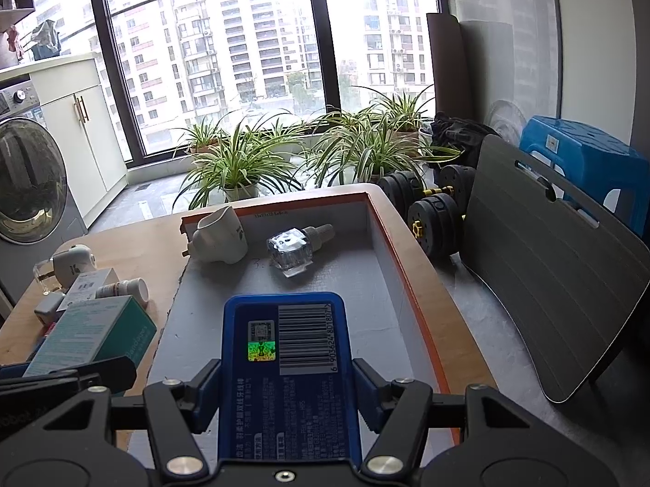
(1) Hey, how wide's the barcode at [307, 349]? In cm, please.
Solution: 2 cm
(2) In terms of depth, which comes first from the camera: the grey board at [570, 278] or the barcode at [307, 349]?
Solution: the barcode
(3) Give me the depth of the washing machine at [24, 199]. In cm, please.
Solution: 96 cm
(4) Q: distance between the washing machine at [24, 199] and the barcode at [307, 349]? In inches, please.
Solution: 52 in
